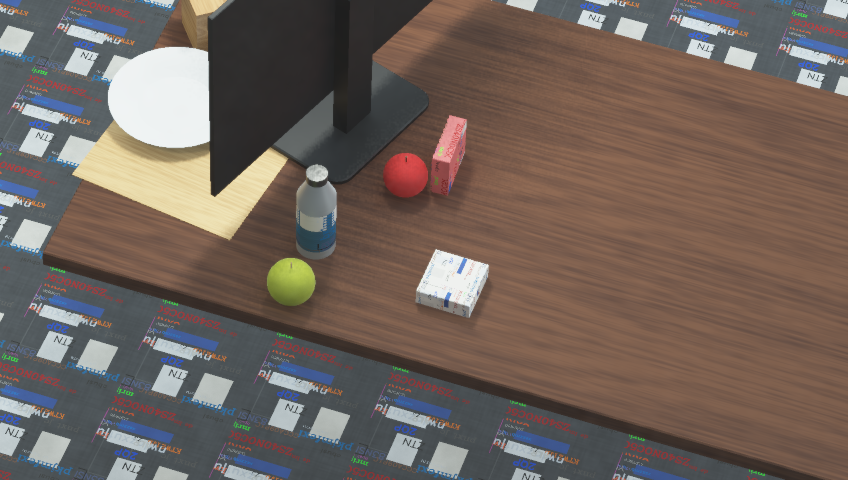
Question: How far apart, point to point, are the spot at column 442, row 184 and the spot at column 406, row 165, in m?
Answer: around 0.06 m

Question: Can you tell if the spot at column 738, row 236 is more than 2 m away from the camera? Answer yes or no.
Answer: yes

Question: Pick the nearer of the plate at column 163, row 97 and the spot at column 148, row 35.
Answer: the plate at column 163, row 97

Question: How far away does the box at column 452, row 283 sit from the point where this was shot, in m?
Answer: around 5.03 m

Question: Depth to the bottle at column 316, row 215, please. Give it in m.
Answer: around 5.01 m

Question: Depth of the spot at column 506, row 420 from the viewer, in m?
Answer: around 5.93 m

